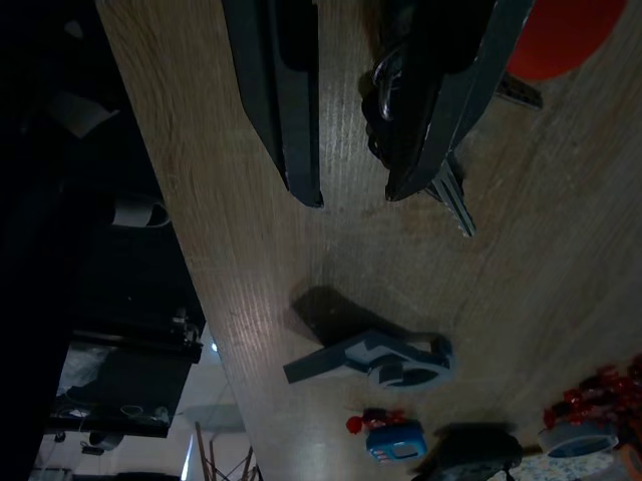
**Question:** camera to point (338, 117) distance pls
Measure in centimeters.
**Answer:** About 16.6 cm.

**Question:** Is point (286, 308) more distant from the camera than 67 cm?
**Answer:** No.

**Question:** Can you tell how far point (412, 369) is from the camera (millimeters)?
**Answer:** About 309 mm.

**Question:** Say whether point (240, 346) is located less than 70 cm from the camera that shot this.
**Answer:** Yes.

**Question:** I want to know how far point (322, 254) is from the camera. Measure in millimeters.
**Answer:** About 231 mm.

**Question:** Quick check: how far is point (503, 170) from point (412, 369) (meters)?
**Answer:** About 0.175 m.

